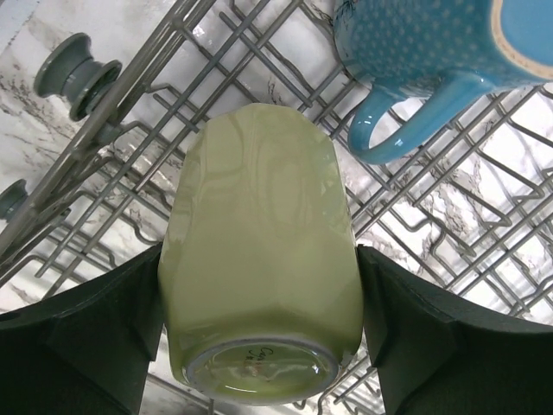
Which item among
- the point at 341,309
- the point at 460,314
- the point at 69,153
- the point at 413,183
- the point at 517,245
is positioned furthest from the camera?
the point at 517,245

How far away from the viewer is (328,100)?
21.8 centimetres

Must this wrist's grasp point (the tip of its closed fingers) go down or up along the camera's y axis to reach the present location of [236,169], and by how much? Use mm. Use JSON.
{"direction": "up", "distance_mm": 34}

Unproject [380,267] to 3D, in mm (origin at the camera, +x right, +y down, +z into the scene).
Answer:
(34, 19, 115)

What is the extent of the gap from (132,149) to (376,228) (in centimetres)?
18.3

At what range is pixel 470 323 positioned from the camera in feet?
0.212

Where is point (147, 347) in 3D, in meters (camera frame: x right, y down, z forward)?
(-0.046, 0.048, 0.118)

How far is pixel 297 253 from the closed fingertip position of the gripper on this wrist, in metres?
0.051

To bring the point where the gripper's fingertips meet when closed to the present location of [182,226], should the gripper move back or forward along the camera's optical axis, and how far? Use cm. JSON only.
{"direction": "back", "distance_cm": 3.6}

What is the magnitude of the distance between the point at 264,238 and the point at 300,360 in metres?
0.038

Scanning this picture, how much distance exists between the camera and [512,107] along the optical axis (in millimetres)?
239

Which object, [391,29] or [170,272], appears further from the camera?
[391,29]

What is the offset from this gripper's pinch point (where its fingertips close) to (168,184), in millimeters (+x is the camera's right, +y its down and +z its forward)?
(-67, -37, 74)

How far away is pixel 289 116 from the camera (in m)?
0.148

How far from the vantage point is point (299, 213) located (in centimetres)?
10.9

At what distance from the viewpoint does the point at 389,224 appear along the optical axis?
0.263 m

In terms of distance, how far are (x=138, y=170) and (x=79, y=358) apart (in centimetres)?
15.8

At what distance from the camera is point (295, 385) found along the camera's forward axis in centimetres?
11.3

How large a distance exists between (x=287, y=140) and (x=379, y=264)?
5.8 cm

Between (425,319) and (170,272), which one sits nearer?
(425,319)

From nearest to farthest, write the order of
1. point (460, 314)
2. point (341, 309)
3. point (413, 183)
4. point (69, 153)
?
point (460, 314)
point (341, 309)
point (69, 153)
point (413, 183)

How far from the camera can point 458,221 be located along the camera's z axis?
271 millimetres

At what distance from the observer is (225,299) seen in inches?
3.66

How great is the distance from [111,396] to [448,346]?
0.088m

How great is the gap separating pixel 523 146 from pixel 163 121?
25.9cm

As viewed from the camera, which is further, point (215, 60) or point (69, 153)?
point (215, 60)

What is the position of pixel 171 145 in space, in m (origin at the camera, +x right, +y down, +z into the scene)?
(-0.068, -0.041, 0.212)
